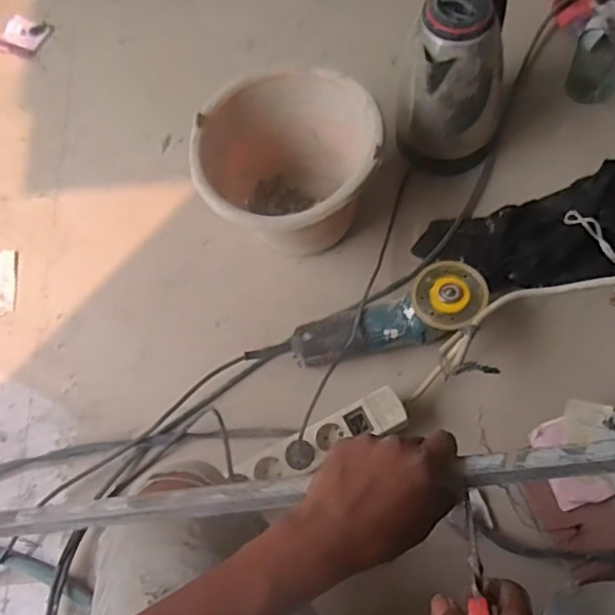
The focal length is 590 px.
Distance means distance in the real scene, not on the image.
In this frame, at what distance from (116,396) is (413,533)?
0.590m

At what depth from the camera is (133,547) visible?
0.501 m

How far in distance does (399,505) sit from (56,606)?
0.559 m

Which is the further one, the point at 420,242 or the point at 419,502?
the point at 420,242

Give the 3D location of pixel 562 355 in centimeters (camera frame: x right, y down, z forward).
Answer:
(36.9, 7.1, 82.1)

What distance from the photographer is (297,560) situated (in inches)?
13.52

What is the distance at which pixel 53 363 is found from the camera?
894mm

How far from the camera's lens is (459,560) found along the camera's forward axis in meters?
0.686

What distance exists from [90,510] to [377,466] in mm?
250

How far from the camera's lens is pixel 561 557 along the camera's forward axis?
25.66 inches

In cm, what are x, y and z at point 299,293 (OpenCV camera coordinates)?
(-0.9, -1.4, 90.5)

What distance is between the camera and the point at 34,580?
78.1 centimetres

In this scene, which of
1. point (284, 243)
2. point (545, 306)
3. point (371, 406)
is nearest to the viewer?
point (371, 406)

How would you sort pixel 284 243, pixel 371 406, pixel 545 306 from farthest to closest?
1. pixel 284 243
2. pixel 545 306
3. pixel 371 406

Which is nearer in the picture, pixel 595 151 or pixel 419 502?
pixel 419 502

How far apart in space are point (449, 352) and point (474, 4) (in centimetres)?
43.0

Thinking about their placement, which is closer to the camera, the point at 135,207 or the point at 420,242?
the point at 420,242

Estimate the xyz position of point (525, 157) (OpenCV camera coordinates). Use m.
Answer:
(0.346, -0.229, 0.952)

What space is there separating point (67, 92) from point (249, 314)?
526 mm

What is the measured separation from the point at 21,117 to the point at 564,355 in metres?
0.959

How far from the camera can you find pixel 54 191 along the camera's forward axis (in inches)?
41.00

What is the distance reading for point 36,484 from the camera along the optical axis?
32.11 inches

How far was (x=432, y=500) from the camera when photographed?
37.7cm
